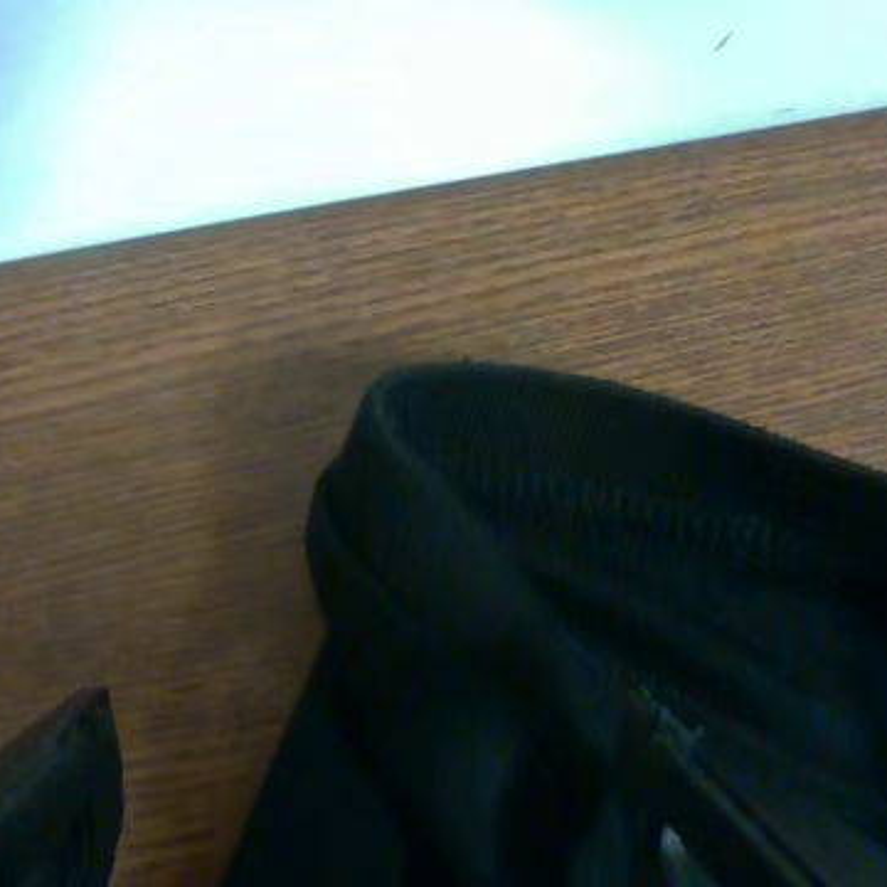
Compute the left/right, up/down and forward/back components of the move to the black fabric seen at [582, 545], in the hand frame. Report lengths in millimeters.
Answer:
31mm to the right; 8mm up; 28mm forward
